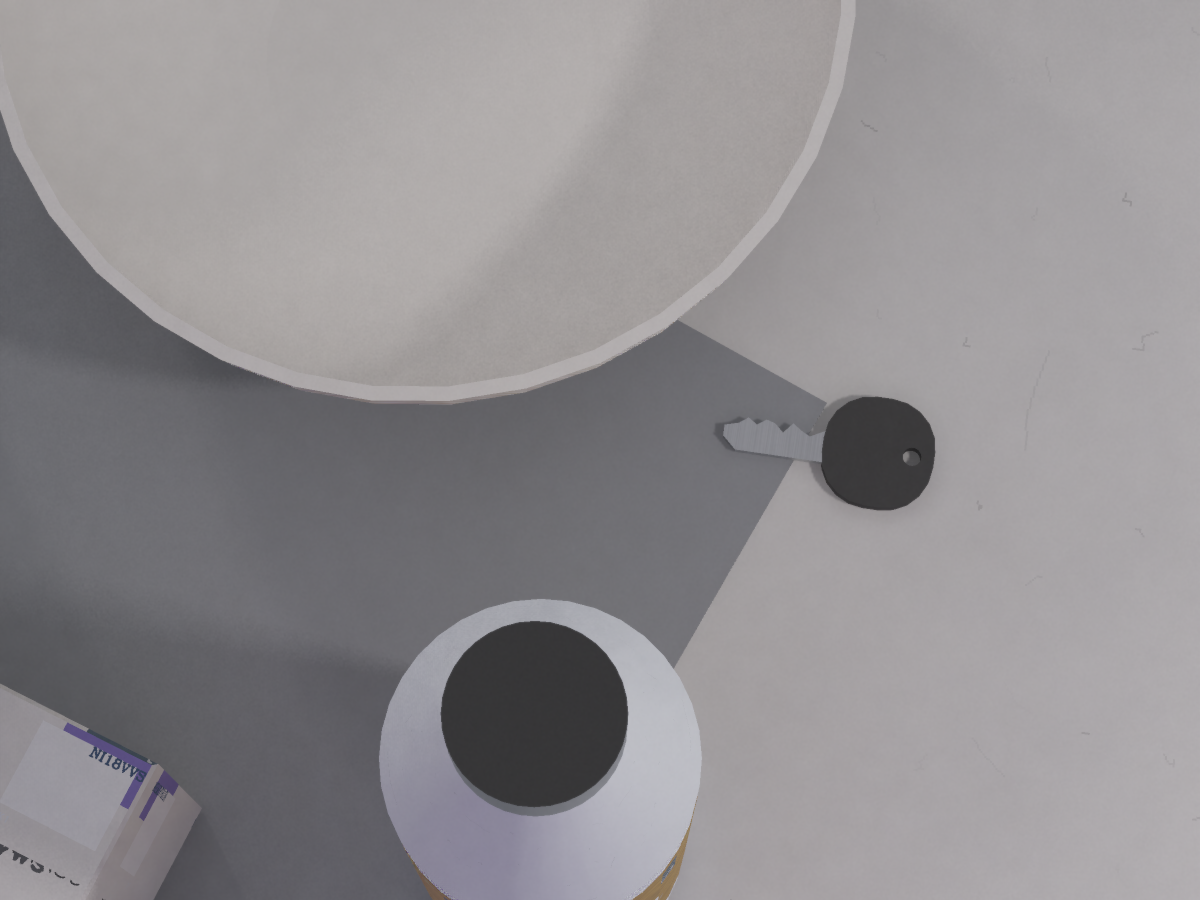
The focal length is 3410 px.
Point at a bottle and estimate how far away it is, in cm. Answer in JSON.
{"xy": [542, 758], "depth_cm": 54.2}
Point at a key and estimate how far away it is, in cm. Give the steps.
Pixel: (854, 450)
Opposite edges: (748, 453), (934, 453)
Span in pixels = 934 - 748 = 186 px
Real span ≈ 4.0 cm
Depth = focal length × real span / span in pixels = 3410 × 4.0 / 186 = 73.3 cm
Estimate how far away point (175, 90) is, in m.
0.75
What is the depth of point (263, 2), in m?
0.76
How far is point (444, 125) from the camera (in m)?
0.75
